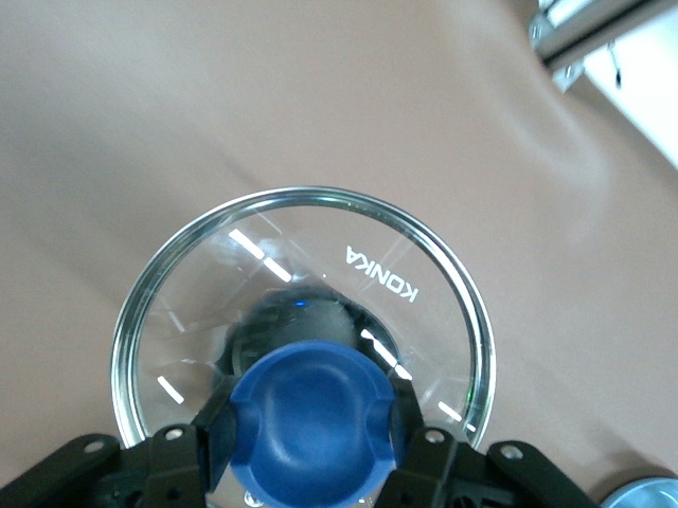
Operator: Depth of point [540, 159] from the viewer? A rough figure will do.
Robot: It's about 0.46 m away.
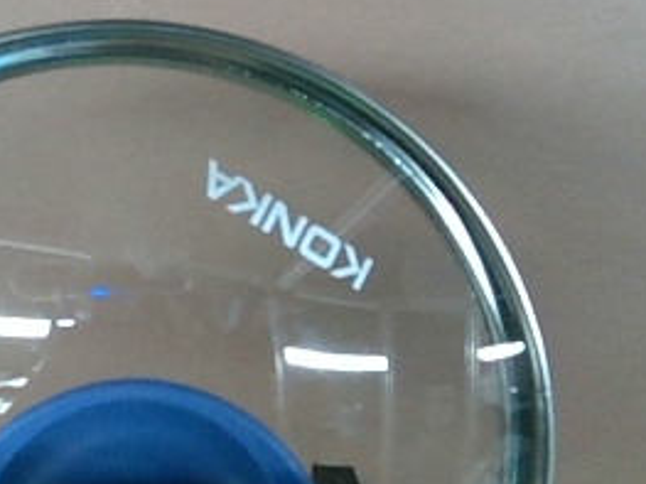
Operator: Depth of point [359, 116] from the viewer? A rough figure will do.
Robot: It's about 0.19 m away.
